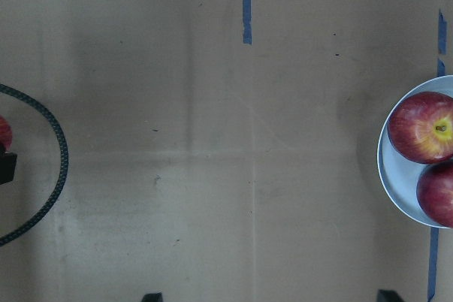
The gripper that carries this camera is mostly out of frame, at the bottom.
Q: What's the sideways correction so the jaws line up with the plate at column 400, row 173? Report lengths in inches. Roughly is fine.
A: right by 7 inches
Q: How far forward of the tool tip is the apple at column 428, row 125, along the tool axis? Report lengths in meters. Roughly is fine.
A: around 0.21 meters
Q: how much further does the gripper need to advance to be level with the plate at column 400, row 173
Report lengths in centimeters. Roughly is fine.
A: around 27 centimeters
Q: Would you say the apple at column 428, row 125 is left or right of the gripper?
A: right
